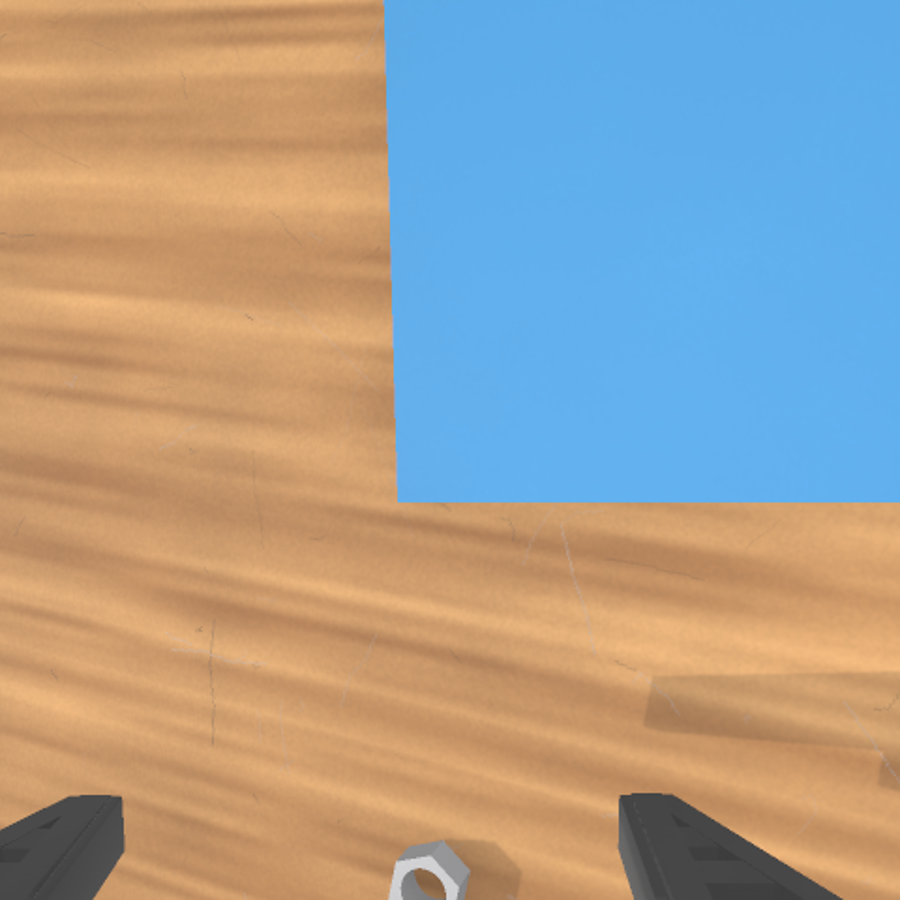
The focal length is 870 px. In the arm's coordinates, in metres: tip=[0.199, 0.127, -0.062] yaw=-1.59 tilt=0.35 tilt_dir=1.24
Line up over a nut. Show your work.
Nut: pixel (434, 863)
Where the gripper would land: (455, 738)
Error right in the image ≈ -0.001 m
Error up in the image ≈ -0.016 m
Image right, in the arm's axes = (cos(yaw), sin(yaw)) = (cos(-1.59), sin(-1.59)) = (-0.019, -1.000)
Image up, in the arm's axes = (-sin(yaw), cos(yaw)) = (1.000, -0.019)
Move = error right × image right + error up × image up = -0.001 × (-0.019, -1.000) + (-0.016) × (1.000, -0.019) = (-0.016, 0.001) m
New position = tip + move = (0.199, 0.127) + (-0.016, 0.001) = (0.183, 0.128) m
Distance to move = √((-0.016)² + 0.001²) = 0.016 m
Lined up to begin with (within 0.02 m)? 0.016 < 0.02, so yes
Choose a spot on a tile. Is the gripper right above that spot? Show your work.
Tile: pixel (724, 250)
Where the gripper would land: (455, 738)
Error right in the image ≈ 0.038 m
Error up in the image ≈ 0.066 m
Image right, in the arm's axes = (cos(yaw), sin(yaw)) = (cos(-1.59), sin(-1.59)) = (-0.019, -1.000)
Image up, in the arm's axes = (-sin(yaw), cos(yaw)) = (1.000, -0.019)
Move = error right × image right + error up × image up = 0.038 × (-0.019, -1.000) + 0.066 × (1.000, -0.019) = (0.065, -0.039) m
New position = tip + move = (0.199, 0.127) + (0.065, -0.039) = (0.264, 0.088) m
Distance to move = √(0.065² + (-0.039)²) = 0.076 m
Lined up (within 0.02 m)? 0.076 ≥ 0.02, so no
